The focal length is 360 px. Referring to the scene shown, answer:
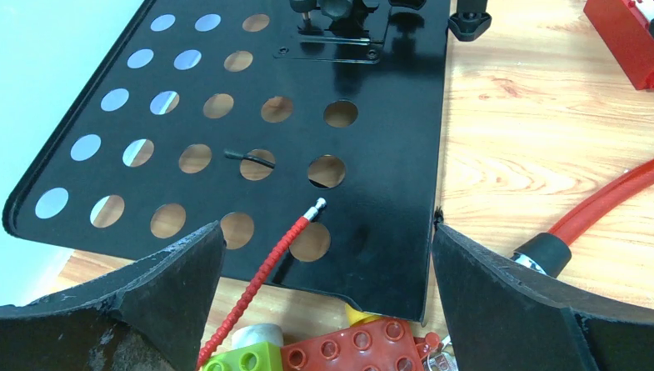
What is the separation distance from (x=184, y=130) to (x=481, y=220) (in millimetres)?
200

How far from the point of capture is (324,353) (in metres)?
0.17

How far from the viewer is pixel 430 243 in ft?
0.57

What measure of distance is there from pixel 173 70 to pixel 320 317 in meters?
0.21

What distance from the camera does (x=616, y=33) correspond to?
0.847ft

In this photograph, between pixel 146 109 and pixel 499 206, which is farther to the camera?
pixel 146 109

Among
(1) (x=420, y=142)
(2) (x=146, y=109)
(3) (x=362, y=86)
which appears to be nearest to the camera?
(1) (x=420, y=142)

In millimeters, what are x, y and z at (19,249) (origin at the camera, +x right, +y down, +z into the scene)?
(-239, 50, 279)

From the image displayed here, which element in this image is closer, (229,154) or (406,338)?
(406,338)

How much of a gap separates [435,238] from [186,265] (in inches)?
3.72

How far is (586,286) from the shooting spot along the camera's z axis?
18.7 cm

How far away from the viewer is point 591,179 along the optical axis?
0.714 ft

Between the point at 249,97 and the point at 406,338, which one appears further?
the point at 249,97

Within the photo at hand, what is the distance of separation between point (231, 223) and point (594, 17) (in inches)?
12.52

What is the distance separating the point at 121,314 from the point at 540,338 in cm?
8.8

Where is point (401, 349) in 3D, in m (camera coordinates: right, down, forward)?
(0.034, 0.075, 0.163)

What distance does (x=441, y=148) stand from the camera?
0.25 meters

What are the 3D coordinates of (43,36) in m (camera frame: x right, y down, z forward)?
(-0.223, -0.117, 0.284)

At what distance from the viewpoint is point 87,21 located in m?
0.31

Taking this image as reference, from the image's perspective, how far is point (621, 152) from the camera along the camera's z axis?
8.78 inches

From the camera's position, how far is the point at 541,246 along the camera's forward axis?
0.18 m

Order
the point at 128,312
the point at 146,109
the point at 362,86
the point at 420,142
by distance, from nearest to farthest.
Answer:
the point at 128,312 → the point at 420,142 → the point at 362,86 → the point at 146,109
